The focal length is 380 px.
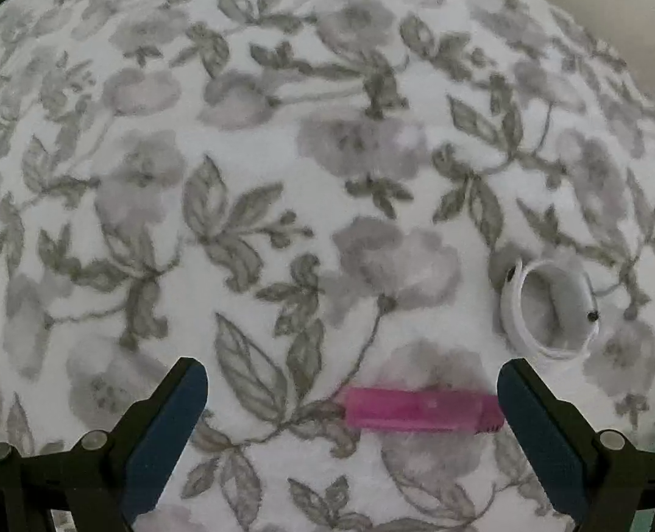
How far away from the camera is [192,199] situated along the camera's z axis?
0.193 meters

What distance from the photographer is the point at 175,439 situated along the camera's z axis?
0.291ft

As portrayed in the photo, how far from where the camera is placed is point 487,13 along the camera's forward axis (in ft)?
0.803

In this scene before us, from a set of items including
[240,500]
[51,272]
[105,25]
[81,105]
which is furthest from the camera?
[105,25]

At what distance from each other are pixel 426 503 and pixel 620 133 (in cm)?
29.7

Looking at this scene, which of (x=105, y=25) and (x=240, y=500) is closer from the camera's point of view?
(x=240, y=500)

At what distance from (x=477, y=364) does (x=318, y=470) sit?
0.094 m

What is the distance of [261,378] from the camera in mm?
171

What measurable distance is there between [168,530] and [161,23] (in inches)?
13.67

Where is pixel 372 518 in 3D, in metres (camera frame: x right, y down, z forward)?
(0.020, 0.125, 0.154)

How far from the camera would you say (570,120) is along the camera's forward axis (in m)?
0.216

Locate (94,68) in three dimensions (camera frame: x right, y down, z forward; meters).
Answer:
(-0.186, -0.152, 0.222)

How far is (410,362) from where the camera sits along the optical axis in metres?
0.175

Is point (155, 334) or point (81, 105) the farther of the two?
point (81, 105)

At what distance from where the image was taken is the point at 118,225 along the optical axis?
0.188 meters

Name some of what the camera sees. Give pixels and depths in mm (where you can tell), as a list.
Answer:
- white ring-shaped gadget (547, 309)
- floral blanket (242, 157): 199 mm

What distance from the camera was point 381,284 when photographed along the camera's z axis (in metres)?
0.184
